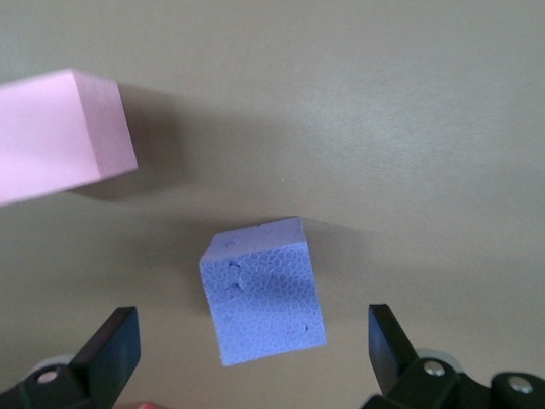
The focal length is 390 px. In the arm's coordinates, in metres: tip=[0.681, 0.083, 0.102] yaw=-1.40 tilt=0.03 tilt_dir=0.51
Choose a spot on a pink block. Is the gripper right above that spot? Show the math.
Pink block: at (48, 135)
Spot straight below the gripper: (259, 278)
Error right in the image: about -0.109 m
Error up in the image: about 0.075 m
Image right, in the arm's axes = (cos(yaw), sin(yaw)) = (cos(-1.40), sin(-1.40)) = (0.170, -0.985)
Image up, in the arm's axes = (-sin(yaw), cos(yaw)) = (0.985, 0.170)
Move = error right * image right + error up * image up = -0.109 * (0.170, -0.985) + 0.075 * (0.985, 0.170) = (0.055, 0.120) m
Goal = tip + move = (0.681, 0.083) + (0.055, 0.120) = (0.736, 0.203) m
Distance to move = sqrt(0.055^2 + 0.120^2) = 0.132 m
Lined up (within 0.02 m)? 0.132 >= 0.02, so no
